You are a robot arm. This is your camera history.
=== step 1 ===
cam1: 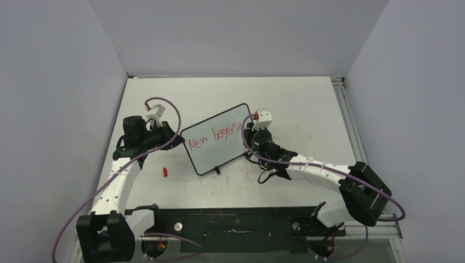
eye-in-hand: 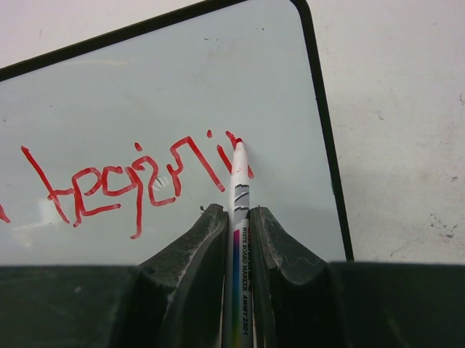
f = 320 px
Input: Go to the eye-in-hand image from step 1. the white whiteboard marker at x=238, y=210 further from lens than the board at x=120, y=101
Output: no
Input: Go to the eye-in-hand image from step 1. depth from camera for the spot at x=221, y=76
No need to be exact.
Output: 167 mm
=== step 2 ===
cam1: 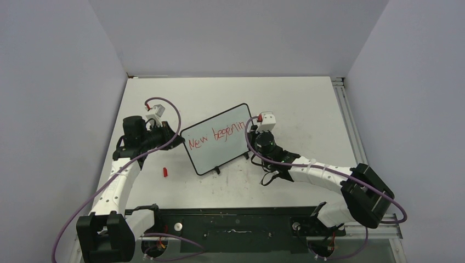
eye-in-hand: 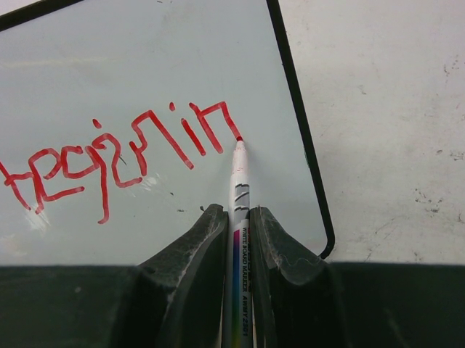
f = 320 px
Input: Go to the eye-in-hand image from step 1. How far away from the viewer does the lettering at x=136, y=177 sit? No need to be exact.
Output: 193 mm
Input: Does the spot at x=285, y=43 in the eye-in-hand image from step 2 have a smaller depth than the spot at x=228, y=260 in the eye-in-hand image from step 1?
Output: no
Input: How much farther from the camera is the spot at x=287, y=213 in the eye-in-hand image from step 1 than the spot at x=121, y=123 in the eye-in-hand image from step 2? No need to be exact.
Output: 30 mm
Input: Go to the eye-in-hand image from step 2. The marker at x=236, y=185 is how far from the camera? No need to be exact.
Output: 152 mm
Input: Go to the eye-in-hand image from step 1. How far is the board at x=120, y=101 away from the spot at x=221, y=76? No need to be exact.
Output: 57 mm
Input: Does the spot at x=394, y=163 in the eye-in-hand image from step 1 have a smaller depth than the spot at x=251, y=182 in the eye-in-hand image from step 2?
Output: no
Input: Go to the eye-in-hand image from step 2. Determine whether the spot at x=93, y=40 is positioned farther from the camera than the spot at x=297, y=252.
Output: yes
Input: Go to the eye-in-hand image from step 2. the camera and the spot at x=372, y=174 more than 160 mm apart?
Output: yes
